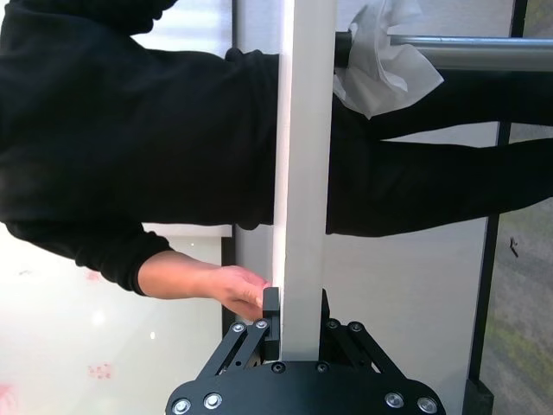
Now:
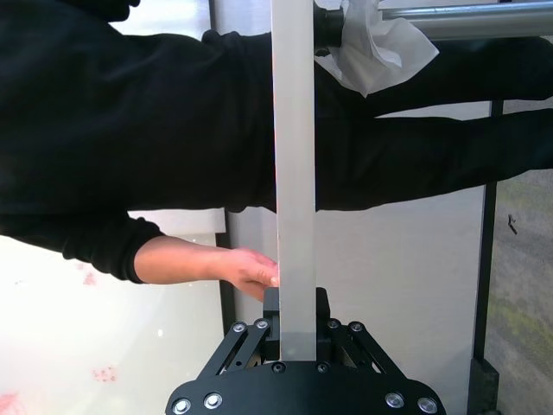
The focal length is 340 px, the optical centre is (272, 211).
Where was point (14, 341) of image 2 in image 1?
[13, 332]
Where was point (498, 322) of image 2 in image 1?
[496, 343]
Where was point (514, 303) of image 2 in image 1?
[512, 325]
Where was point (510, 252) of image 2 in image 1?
[510, 274]
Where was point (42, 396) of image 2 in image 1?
[36, 389]
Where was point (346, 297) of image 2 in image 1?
[346, 309]
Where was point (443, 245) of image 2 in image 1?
[445, 263]
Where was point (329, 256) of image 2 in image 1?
[332, 267]
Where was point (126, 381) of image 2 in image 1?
[121, 379]
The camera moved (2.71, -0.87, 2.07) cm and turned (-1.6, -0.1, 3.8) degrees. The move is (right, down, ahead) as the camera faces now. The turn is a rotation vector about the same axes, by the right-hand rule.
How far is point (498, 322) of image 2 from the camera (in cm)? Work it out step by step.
Match in image 1: (496, 343)
Lens distortion: small
Corrected for the turn = (496, 343) rotated by (1.6, 0.1, -3.8) degrees = (503, 317)
Shift in x = 503 - 498 = 5 px, too small to triangulate
Estimated depth ≈ 125.8 cm
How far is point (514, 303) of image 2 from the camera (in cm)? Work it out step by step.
Match in image 1: (512, 325)
Lens distortion: small
Corrected for the turn = (512, 325) rotated by (1.6, 0.1, -3.8) degrees = (518, 299)
Shift in x = 518 - 514 = 4 px, too small to triangulate
Estimated depth ≈ 116.5 cm
